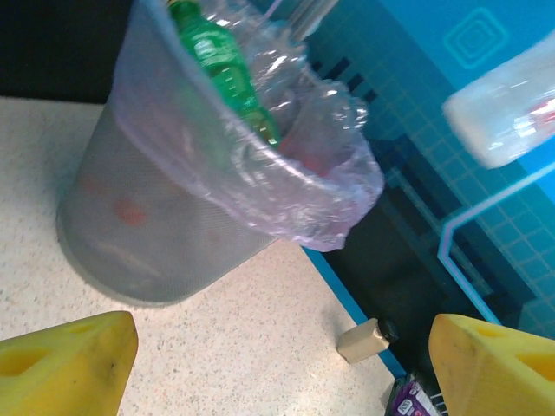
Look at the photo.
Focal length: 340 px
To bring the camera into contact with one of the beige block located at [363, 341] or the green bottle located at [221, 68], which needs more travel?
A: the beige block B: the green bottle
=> A
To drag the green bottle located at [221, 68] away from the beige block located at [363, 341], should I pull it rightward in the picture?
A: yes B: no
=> B
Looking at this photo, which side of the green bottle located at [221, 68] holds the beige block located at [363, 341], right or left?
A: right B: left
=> A
